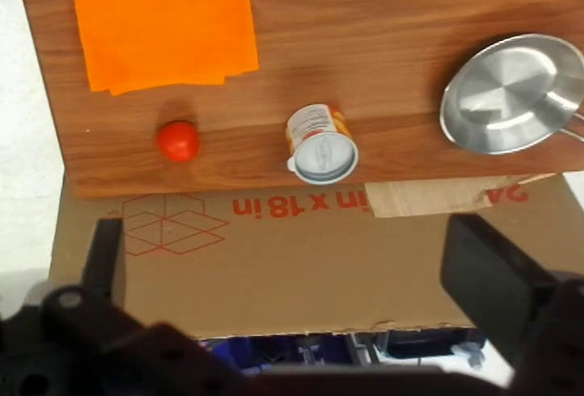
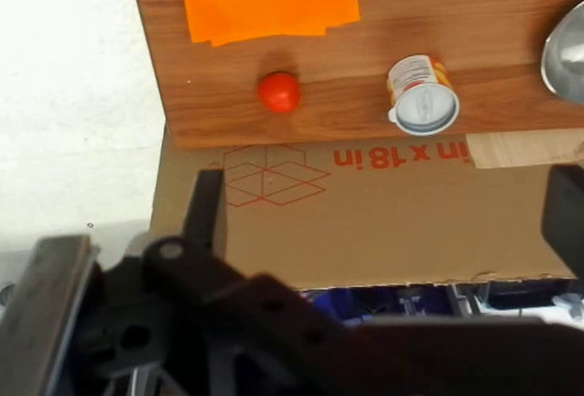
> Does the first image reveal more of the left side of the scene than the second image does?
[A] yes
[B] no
B
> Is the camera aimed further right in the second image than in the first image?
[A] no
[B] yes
A
